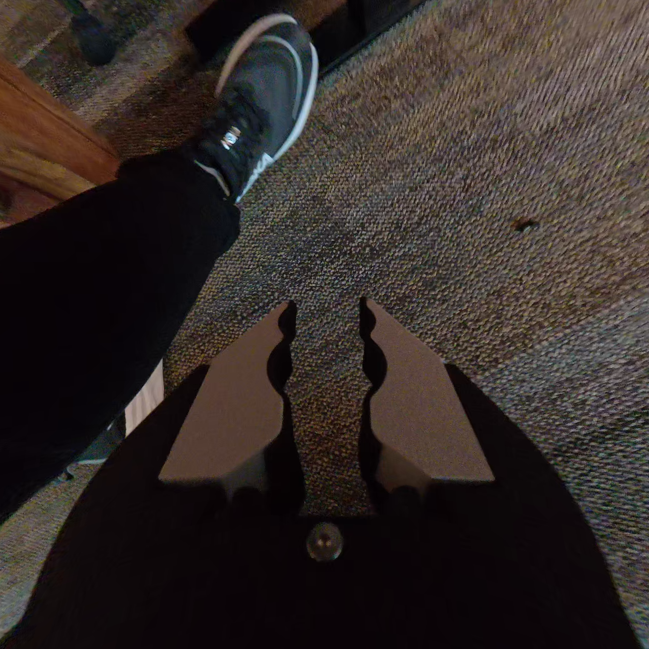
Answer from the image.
**Give me the range from the camera to the black shoe at (271, 83). Give it in mm.**
415

**Give me the range from the camera to point (7, 213). Give it in mm.**
429

**Give me the range from the camera to the wooden panel at (17, 126). Give it in mm.**
395

**Give me the range from the camera to point (29, 552). Give it in mm.**
540

**Give me the range from the camera to point (499, 45). Give it in mm.**
447

**Give me the range from the camera to point (479, 245). Give it in mm.**
426

**Find the depth of point (220, 96). Give it in mm.**
405

**Checking: how far is point (225, 546) from my camera right now in mm?**
48

